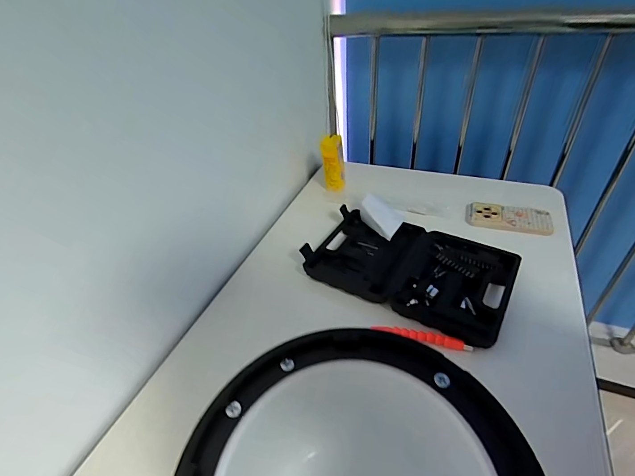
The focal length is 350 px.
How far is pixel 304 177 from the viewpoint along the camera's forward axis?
1.03 metres

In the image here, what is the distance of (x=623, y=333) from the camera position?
1189 mm

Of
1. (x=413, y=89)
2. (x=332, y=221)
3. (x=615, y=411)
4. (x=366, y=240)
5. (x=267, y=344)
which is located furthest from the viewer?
(x=615, y=411)

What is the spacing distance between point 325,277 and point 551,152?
0.73m

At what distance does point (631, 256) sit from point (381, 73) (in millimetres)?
922

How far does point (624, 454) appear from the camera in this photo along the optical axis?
113.8 cm

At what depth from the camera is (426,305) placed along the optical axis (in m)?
0.57

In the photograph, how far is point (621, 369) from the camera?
1.18m

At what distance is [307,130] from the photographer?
0.95 meters

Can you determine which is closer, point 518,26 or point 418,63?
point 518,26

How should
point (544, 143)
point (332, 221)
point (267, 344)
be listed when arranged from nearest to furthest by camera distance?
1. point (267, 344)
2. point (332, 221)
3. point (544, 143)

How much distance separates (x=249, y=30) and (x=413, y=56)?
1.444 feet

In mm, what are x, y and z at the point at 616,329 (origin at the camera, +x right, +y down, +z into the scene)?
(1017, 314, 1201)

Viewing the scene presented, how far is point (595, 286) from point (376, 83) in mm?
962

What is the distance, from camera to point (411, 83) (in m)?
1.02

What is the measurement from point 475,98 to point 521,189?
26.6 centimetres

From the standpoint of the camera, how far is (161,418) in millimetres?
478

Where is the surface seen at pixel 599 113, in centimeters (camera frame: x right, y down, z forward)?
(66.8, -29.6, 83.8)

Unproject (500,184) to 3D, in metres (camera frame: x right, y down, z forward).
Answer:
(0.459, -0.133, 0.885)

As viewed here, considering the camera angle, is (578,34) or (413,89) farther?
(413,89)

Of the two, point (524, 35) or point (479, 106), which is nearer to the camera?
point (524, 35)

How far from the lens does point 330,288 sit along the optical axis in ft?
2.10

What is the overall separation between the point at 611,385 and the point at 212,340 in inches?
54.04
